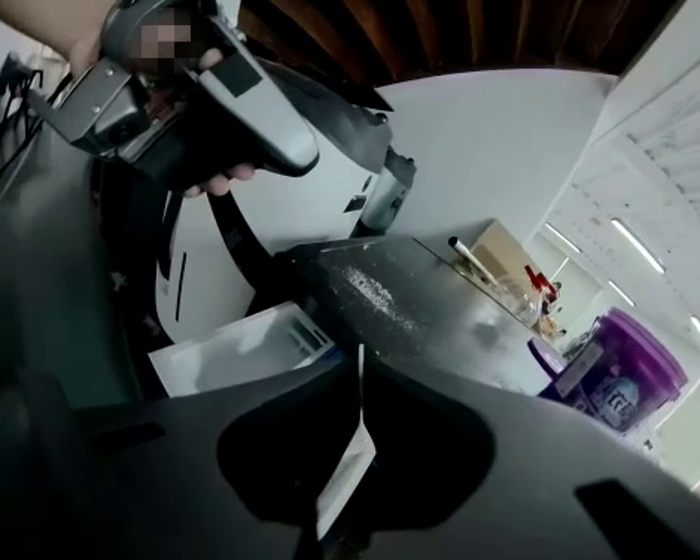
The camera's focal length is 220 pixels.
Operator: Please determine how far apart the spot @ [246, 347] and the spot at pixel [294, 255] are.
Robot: 10.6 centimeters or so.
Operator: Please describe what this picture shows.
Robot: The picture shows a tilted indoor view, with a hand holding a black and grey device at the upper left, a dark surface with pale residue in the middle, a purple bucket on the right and dark gripper parts along the bottom.
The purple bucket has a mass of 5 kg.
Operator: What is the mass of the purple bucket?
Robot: The mass of the purple bucket is 5 kg.
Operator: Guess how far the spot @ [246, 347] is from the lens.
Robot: Around 21.8 centimeters.
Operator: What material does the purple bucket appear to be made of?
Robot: The purple bucket appears to be made of plastic.
